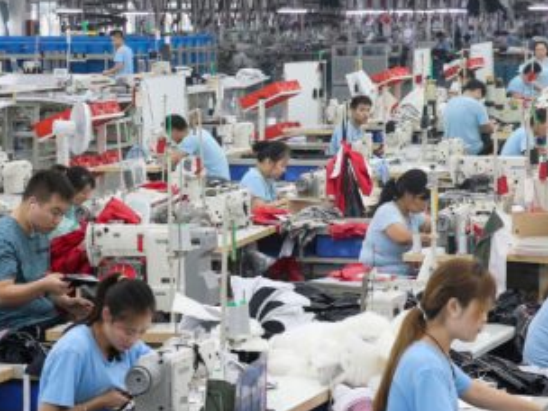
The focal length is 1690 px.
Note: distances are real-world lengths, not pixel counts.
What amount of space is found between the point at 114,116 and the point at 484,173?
5.13 meters

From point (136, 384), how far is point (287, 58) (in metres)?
26.0

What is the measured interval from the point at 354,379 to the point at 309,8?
30627 mm

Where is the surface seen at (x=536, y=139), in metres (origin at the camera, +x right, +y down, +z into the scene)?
(1.94, -0.49, 12.57)

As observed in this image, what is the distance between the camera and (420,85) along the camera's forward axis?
1496cm

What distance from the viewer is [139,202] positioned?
29.0 ft

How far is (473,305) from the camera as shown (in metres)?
4.59

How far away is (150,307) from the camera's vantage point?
5.22 m

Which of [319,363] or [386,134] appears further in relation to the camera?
[386,134]

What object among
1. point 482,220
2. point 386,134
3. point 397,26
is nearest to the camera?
point 482,220

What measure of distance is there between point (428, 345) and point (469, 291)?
19 centimetres

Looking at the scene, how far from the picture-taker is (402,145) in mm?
13387

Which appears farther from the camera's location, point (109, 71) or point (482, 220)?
point (109, 71)

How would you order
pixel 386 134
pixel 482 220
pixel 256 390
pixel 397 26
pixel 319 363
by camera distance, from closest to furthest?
pixel 256 390 → pixel 319 363 → pixel 482 220 → pixel 386 134 → pixel 397 26

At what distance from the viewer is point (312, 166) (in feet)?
45.8

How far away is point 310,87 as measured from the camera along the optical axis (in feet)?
57.5

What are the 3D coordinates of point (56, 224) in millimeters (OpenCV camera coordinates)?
(-883, 77, 6844)

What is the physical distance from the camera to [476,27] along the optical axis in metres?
38.0

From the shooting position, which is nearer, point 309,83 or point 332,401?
point 332,401

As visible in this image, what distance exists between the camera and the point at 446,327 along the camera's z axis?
15.2ft

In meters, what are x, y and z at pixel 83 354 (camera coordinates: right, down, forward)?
(-0.59, 0.46, 5.26)

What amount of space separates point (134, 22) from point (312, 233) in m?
21.1

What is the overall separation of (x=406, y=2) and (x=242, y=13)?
451 centimetres
